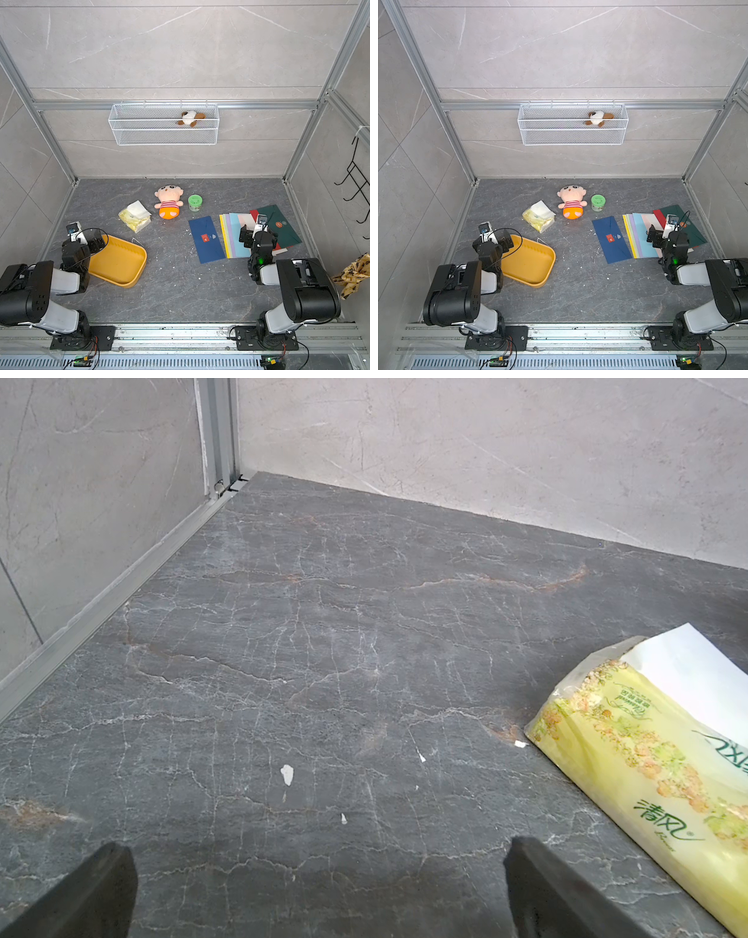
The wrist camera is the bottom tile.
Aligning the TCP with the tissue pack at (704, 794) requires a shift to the right.
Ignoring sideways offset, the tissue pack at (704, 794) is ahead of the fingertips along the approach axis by 2.1 inches.
